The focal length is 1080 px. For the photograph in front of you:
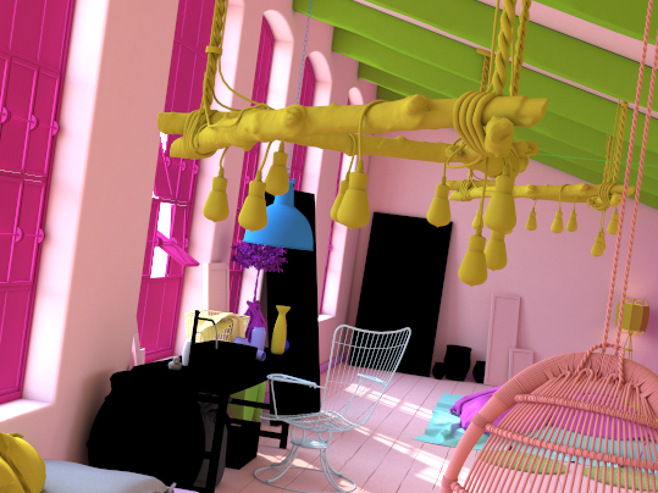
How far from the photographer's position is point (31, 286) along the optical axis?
238 inches

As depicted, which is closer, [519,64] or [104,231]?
[519,64]

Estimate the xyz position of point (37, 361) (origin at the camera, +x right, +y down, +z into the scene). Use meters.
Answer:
(-1.61, 0.64, 6.09)

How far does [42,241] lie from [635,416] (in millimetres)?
3926

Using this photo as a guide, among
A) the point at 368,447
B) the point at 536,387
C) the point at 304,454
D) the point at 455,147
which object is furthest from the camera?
the point at 368,447

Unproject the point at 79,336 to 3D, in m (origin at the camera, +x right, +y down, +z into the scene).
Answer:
(-1.42, 0.51, 6.27)

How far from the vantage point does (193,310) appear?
28.3 feet

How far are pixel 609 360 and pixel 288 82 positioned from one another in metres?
7.46

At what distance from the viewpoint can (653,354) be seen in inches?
586

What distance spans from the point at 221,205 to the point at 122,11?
2444mm

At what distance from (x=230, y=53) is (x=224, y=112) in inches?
171

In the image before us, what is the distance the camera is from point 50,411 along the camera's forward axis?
601cm

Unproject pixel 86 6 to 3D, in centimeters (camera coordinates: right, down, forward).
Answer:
(-134, -133, 605)

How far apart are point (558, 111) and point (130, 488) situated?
226 inches

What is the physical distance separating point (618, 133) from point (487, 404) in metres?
5.82

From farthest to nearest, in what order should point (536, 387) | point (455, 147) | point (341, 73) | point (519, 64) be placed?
1. point (341, 73)
2. point (519, 64)
3. point (455, 147)
4. point (536, 387)

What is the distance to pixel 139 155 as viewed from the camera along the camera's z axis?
267 inches

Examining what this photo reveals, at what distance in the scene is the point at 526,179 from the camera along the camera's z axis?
15231 millimetres

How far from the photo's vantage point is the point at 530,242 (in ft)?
49.9

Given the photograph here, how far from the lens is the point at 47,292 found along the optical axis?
608cm

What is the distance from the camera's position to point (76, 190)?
6053mm

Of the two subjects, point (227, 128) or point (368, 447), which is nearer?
point (227, 128)

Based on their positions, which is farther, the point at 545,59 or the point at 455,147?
the point at 545,59
